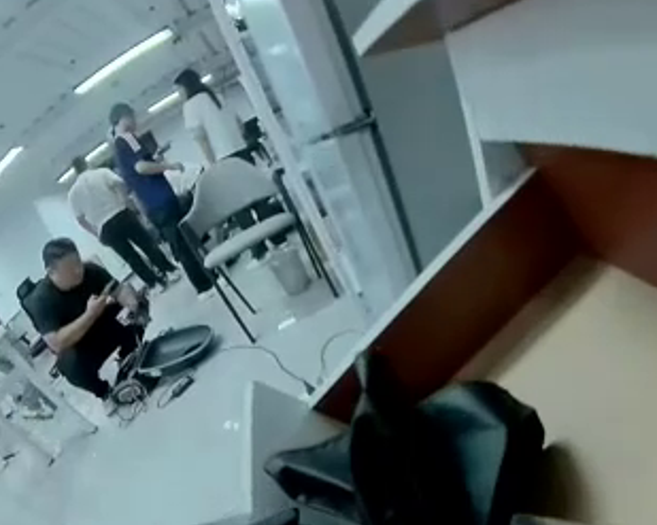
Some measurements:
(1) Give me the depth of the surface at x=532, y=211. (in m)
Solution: 0.22 m
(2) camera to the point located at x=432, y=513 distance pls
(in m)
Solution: 0.10 m
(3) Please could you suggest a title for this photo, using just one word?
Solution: Workspace
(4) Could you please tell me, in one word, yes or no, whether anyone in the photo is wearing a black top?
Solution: Yes
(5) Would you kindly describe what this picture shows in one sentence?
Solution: A tilted view of a bright indoor room shows three people standing near a light-coloured chair and a person in black crouching on the floor beside a dark round object, with an open wooden compartment and a black gripper-like shape in the foreground.
